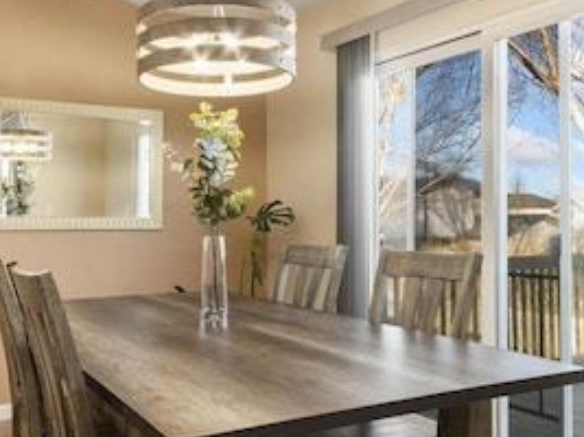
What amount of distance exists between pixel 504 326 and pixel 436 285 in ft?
2.92

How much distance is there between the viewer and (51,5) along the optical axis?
3974mm

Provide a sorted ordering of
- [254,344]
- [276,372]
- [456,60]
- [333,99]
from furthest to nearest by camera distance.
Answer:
[333,99], [456,60], [254,344], [276,372]

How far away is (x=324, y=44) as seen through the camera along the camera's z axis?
157 inches

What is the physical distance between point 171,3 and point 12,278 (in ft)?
3.04

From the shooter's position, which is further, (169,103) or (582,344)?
(169,103)

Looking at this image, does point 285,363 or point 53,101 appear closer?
point 285,363

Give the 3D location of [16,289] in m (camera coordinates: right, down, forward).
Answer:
(-0.75, 0.19, 1.78)

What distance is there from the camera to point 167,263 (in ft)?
14.2

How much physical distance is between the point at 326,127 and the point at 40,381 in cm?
262

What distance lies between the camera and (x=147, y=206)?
4263 mm

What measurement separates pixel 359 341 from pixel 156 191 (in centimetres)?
254

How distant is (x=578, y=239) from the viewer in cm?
289

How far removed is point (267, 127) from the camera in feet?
15.6

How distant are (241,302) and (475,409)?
139cm

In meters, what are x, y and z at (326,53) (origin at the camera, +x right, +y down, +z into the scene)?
(0.20, -0.98, 4.15)

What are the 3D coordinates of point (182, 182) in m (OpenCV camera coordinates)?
(-0.72, -0.23, 4.38)

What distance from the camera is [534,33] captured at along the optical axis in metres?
3.02

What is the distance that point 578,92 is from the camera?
2.90 metres

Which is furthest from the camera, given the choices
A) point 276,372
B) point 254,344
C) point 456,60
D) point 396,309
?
point 456,60

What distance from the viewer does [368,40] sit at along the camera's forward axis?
375cm

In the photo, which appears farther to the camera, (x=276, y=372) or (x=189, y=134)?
(x=189, y=134)

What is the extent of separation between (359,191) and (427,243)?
19.6 inches
